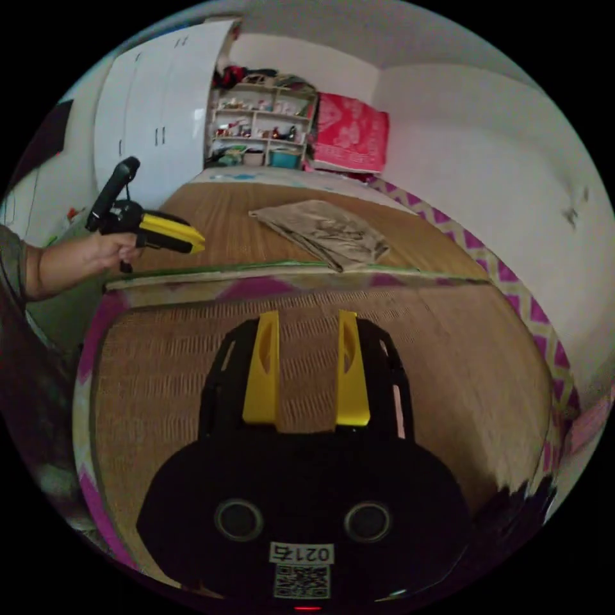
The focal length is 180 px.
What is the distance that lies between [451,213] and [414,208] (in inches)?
17.14

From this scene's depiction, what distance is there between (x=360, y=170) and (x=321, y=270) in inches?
87.13

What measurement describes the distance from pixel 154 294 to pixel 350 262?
509 mm

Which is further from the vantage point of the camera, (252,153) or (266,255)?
(252,153)

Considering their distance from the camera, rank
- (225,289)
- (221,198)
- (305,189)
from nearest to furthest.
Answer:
(225,289), (221,198), (305,189)

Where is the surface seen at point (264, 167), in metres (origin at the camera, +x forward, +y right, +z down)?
(1.741, -0.535, -1.726)

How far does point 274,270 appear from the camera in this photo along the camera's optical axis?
45.1 centimetres

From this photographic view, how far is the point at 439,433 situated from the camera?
0.261 metres

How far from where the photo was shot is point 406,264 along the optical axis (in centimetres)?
64.5

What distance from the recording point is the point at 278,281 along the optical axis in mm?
434

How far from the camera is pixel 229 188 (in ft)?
2.975

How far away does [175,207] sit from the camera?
0.637m

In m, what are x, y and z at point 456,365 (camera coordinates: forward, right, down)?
(0.378, 0.384, 0.138)

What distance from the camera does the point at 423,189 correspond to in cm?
143.3

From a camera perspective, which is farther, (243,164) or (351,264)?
(243,164)

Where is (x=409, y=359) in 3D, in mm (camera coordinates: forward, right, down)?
(364, 219, 102)

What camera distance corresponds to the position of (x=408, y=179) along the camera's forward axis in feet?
5.073

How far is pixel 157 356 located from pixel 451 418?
0.588 m

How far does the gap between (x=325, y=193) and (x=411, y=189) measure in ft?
3.881

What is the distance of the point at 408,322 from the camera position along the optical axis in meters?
0.437

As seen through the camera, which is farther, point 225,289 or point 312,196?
point 312,196

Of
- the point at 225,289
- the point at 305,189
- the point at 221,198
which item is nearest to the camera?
the point at 225,289

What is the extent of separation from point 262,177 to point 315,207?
91.7cm
